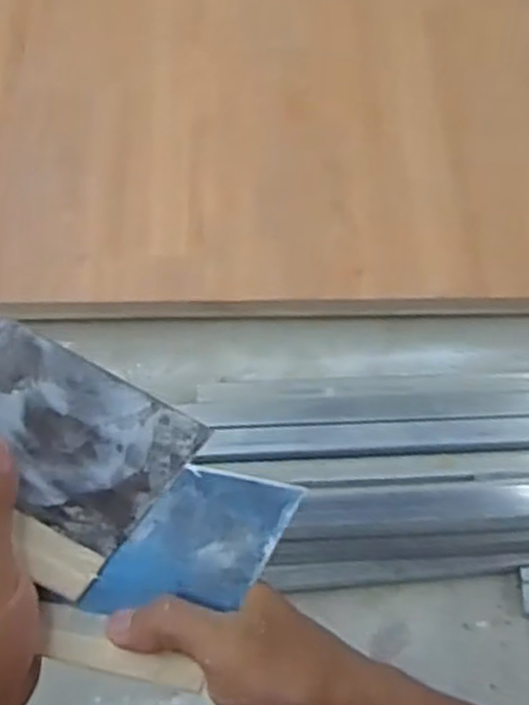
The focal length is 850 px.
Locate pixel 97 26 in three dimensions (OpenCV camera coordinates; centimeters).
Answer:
(-39.1, -76.2, 197.9)

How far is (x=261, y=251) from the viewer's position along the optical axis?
1.902 meters

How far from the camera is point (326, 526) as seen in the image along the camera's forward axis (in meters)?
1.602

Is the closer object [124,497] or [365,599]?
[124,497]

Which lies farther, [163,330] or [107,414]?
[163,330]

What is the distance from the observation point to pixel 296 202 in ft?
6.255

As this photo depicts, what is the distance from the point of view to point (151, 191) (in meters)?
1.836

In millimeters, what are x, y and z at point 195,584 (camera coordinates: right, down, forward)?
(-32, 107, 386)

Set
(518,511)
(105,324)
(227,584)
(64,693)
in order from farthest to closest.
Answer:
(105,324)
(518,511)
(64,693)
(227,584)

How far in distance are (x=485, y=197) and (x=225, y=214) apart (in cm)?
60.8

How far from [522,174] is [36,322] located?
1139mm

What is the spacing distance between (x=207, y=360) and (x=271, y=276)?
23.9 centimetres

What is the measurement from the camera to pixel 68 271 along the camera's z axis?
175.9 centimetres

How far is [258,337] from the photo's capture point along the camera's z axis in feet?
6.357

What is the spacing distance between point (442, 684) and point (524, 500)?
0.389 m

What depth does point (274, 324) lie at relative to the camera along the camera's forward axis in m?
1.945

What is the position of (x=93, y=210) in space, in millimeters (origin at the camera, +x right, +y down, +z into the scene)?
(-367, -304, 1805)

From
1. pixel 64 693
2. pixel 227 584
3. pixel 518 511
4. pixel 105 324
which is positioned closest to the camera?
pixel 227 584

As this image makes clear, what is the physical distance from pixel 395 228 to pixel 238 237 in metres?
0.377

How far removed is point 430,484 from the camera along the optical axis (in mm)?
1667

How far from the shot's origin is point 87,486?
38.8 centimetres

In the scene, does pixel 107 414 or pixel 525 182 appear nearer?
pixel 107 414

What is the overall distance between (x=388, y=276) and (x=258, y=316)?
0.325 m
